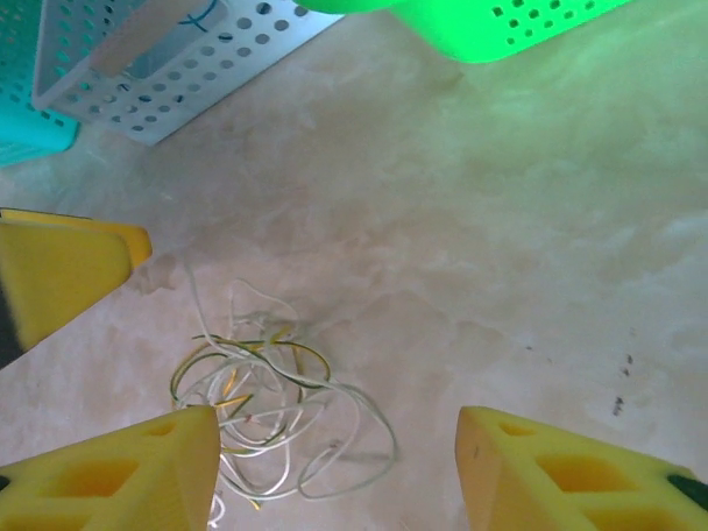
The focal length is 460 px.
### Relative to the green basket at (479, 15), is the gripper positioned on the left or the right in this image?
left

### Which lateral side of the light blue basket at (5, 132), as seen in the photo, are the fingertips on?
right

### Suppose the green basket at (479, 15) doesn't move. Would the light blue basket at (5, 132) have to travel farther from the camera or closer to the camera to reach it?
closer

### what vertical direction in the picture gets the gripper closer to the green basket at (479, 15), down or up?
up

